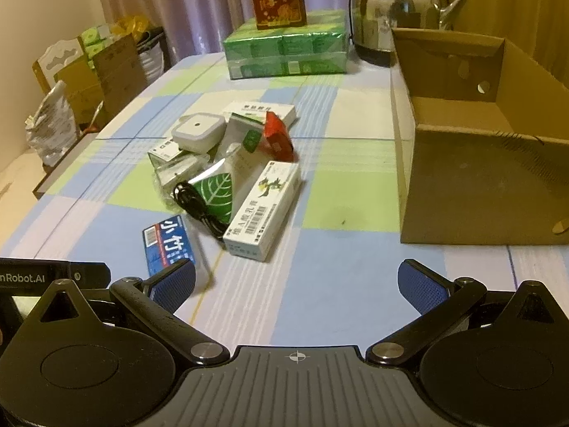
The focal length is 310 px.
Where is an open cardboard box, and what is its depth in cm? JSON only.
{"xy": [492, 157], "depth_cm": 20.3}
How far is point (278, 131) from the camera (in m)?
0.38
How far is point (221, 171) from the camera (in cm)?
33.3
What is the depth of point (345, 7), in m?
1.36
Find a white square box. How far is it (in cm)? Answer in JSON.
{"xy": [197, 125], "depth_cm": 40.5}
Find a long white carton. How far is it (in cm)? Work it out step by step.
Pixel: (265, 208)
Opposite edges: (245, 199), (286, 218)
Size in the image = √((286 - 245)² + (218 - 199)²) = 45 px
True size ≈ 4.7 cm
Depth = focal length × true size / size in the image = 310 × 4.7 / 45 = 32.4 cm
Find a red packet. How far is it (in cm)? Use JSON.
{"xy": [276, 136], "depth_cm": 37.5}
